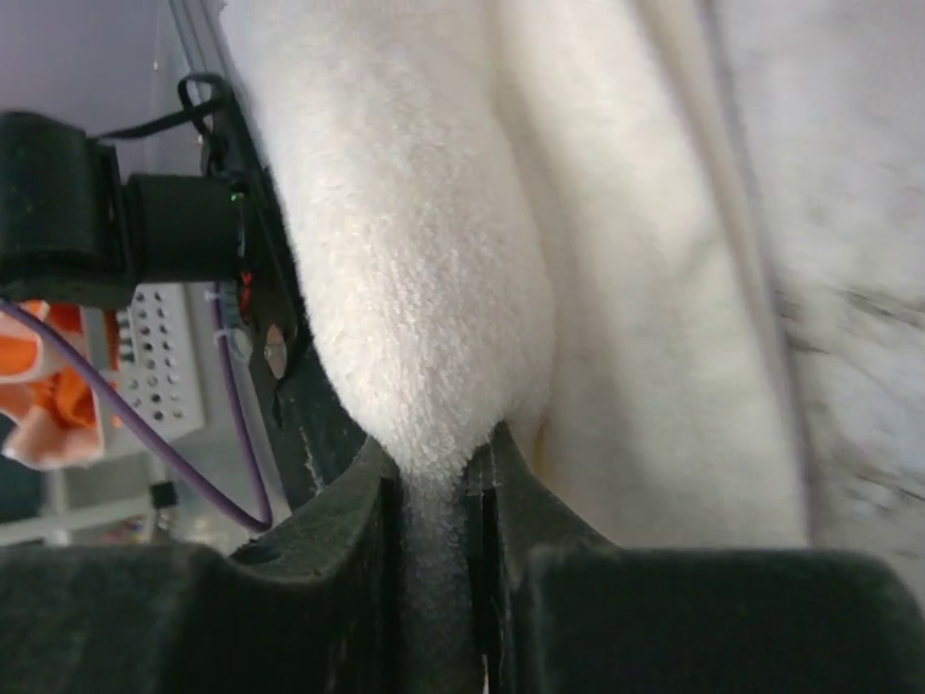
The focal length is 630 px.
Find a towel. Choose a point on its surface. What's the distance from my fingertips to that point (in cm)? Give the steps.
Where the fingertips would meet: pixel (447, 429), depth ≈ 14.9 cm
Towel: pixel (523, 288), depth ≈ 13.1 cm
Forward = object depth − fingertip depth = 13.1 − 14.9 = -1.8 cm
Right of the fingertips ≈ 1.7 cm
Down from the fingertips ≈ -3.1 cm
Total distance = √(forward² + right² + down²) = √((-1.8)² + 1.7² + (-3.1)²) = 4.0 cm
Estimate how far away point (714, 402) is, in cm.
12.6
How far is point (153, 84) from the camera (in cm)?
57.9
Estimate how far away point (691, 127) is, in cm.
12.7
